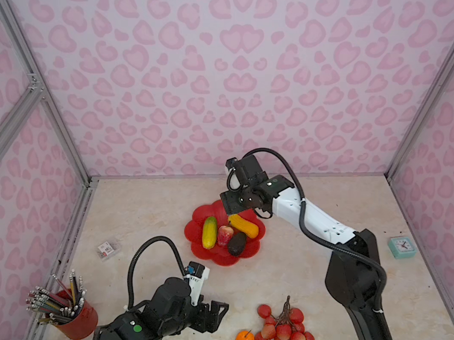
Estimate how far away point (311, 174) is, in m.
1.261
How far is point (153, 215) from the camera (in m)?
1.119
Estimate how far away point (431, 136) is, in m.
1.043
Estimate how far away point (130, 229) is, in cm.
108.5
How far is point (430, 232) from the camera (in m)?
1.066
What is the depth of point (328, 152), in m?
1.190
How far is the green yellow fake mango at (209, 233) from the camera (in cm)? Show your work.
Edge pixels: (209, 217), (209, 249)
Real size ≈ 10.6 cm
Size in pixels = 249 - 217 = 32 px
Focal length ≈ 320 px
Distance from the camera = focal length * real size / size in pixels = 320 * 10.6 / 32 = 106.0 cm
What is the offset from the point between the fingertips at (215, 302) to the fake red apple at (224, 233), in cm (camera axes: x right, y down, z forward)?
2.6, -15.5, 20.8
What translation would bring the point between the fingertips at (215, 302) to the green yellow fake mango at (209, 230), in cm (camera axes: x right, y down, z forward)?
-2.3, -16.5, 21.1
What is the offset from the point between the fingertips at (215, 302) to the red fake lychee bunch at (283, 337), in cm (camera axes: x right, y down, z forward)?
17.0, 8.4, -1.1
